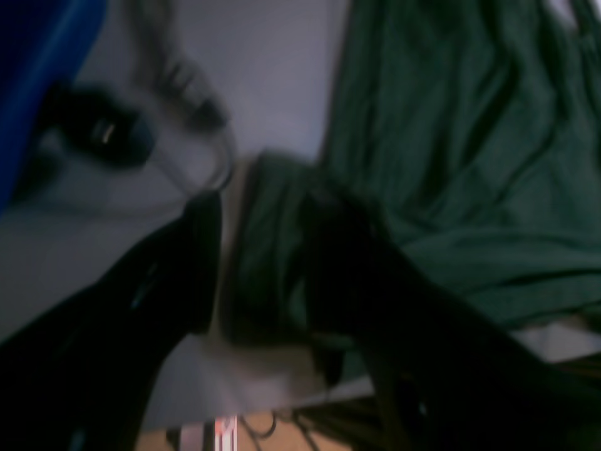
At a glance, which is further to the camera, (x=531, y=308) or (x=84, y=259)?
(x=531, y=308)

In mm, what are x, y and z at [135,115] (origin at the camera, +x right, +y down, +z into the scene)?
(-58, -38, 115)

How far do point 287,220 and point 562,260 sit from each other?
0.942ft

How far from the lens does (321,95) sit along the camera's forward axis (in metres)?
0.21

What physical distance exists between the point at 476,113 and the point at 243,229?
0.23 m

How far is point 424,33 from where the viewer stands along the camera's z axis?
10.31 inches

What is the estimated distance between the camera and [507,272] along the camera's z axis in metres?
0.28

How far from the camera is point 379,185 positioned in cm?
22.5

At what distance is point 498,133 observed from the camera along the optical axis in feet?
0.99

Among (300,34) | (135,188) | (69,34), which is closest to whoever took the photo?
(69,34)

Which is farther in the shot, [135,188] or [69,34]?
[135,188]

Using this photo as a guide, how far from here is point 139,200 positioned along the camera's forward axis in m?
0.15

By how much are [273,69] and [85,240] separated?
0.435 feet

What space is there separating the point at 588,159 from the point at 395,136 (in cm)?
29.8

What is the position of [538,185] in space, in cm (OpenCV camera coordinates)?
(21.9, -3.7, 33.2)

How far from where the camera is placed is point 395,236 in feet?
0.74

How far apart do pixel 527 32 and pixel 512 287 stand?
25.4 cm

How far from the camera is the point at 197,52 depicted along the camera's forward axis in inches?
6.62

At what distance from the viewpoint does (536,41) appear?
1.185 feet

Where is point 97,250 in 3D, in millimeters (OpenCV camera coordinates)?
(-85, 11, 136)

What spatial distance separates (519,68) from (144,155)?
0.36 m

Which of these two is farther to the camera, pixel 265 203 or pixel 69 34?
pixel 265 203

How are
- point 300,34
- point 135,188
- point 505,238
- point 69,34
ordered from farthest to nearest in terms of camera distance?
point 505,238 → point 300,34 → point 135,188 → point 69,34
